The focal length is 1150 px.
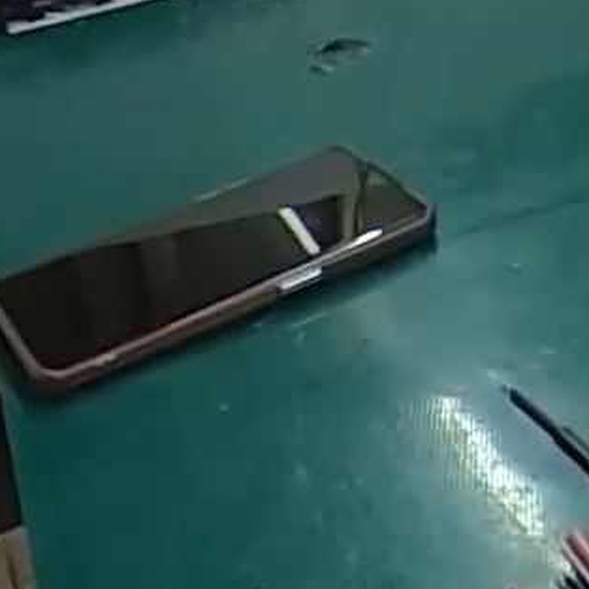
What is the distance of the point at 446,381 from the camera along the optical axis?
381mm

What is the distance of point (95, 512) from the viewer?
1.150ft

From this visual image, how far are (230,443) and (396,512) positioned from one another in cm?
6.3

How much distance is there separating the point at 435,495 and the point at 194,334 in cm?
11.7

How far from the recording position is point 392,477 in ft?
1.144

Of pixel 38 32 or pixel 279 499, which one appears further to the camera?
pixel 38 32

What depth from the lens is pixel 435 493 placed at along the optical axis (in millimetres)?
341

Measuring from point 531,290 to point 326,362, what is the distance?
80 mm

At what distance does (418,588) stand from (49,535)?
11.2cm

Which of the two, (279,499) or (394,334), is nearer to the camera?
(279,499)

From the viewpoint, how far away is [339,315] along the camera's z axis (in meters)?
0.420

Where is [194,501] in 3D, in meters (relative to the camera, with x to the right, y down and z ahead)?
(-0.030, 0.062, 0.351)

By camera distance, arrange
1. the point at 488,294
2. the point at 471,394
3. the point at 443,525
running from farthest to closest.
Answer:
the point at 488,294 → the point at 471,394 → the point at 443,525

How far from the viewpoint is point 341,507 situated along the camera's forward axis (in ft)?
1.126

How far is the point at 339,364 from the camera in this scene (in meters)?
0.396

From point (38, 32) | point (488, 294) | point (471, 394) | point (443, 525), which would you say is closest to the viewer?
point (443, 525)

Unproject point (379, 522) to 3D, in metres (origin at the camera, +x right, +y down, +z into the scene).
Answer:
(0.025, 0.066, 0.336)

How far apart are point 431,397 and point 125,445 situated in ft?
0.327

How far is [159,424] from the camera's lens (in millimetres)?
380

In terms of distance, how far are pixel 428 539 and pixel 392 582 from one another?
17mm

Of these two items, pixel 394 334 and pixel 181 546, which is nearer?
pixel 181 546

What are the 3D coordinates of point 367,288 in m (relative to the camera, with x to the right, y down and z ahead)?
(0.028, -0.002, 0.430)

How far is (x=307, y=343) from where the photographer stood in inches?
16.08
